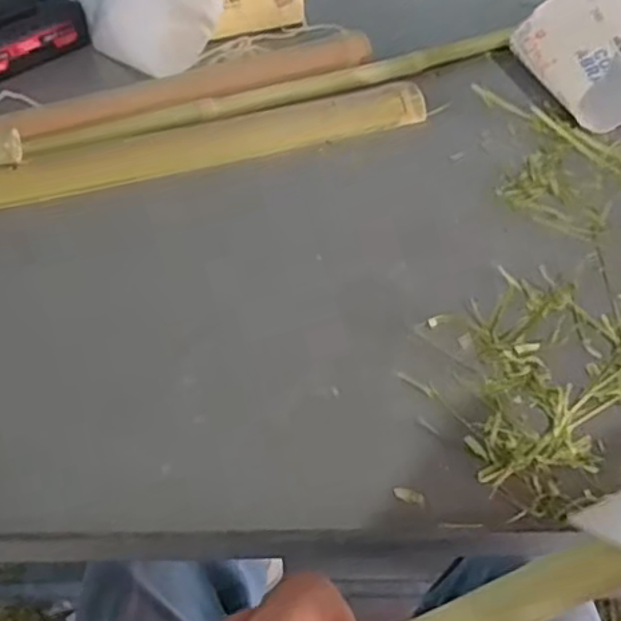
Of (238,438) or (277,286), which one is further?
(277,286)

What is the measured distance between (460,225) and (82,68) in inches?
12.99

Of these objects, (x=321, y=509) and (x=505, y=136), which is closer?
(x=321, y=509)

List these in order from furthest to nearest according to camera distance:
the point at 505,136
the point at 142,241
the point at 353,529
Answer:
the point at 505,136 > the point at 142,241 > the point at 353,529

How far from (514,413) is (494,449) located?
0.027 meters

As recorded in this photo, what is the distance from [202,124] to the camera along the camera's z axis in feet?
1.668

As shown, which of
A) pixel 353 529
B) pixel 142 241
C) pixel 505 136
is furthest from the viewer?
pixel 505 136

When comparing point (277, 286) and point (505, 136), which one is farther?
point (505, 136)

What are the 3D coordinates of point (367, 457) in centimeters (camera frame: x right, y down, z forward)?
(2.7, 6.9, 34.9)

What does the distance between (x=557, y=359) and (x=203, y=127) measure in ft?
0.897

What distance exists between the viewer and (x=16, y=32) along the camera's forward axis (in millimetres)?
544

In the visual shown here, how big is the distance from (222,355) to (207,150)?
17.3 centimetres

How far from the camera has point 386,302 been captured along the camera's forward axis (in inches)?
16.39

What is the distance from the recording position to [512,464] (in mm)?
347

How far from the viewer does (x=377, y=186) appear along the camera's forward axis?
0.487 meters

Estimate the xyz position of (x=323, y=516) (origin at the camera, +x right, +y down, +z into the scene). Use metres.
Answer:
(0.006, 0.091, 0.325)

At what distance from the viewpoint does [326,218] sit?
0.464 m

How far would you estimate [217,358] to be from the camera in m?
0.384

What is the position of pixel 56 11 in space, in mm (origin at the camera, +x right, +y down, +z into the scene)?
(-192, -225, 572)

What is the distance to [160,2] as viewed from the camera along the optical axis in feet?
1.766

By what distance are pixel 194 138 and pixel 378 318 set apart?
189 millimetres

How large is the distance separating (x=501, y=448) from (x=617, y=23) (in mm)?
342

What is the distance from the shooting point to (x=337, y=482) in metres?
0.338
